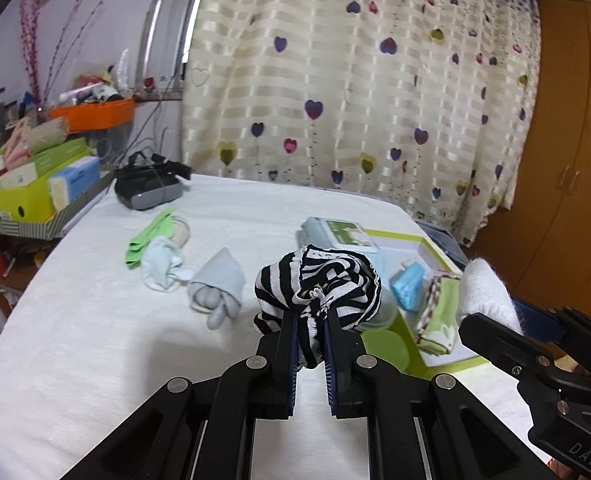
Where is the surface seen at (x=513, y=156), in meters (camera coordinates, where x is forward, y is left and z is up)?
(0.741, -0.904, 0.362)

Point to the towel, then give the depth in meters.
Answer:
[485,291], 0.101 meters

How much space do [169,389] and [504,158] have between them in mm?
1190

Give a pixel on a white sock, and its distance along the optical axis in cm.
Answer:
(161, 264), 26.8 cm

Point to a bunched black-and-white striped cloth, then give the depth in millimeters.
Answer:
(318,285), 117 millimeters

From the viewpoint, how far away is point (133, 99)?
0.611 m

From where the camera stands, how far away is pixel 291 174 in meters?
0.825

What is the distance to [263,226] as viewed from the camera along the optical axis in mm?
456

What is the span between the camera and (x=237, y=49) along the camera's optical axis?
54.0 centimetres

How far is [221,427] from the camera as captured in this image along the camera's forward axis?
1.93 inches

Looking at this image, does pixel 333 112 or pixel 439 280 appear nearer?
pixel 439 280

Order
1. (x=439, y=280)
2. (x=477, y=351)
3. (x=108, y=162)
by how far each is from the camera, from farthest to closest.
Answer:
(x=108, y=162)
(x=439, y=280)
(x=477, y=351)

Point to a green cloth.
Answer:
[148, 239]

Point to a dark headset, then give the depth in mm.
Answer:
[148,185], 422 mm

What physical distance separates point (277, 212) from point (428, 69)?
2.542 ft

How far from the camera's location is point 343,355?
0.080m

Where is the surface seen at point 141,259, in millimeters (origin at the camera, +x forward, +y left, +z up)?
(268, 185, -22)

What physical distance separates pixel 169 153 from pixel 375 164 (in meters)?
0.699

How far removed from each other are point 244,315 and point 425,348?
218 millimetres

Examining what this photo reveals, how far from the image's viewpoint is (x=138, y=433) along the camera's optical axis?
4.4 centimetres

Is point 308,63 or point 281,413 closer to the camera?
point 281,413

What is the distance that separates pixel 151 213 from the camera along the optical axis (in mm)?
427
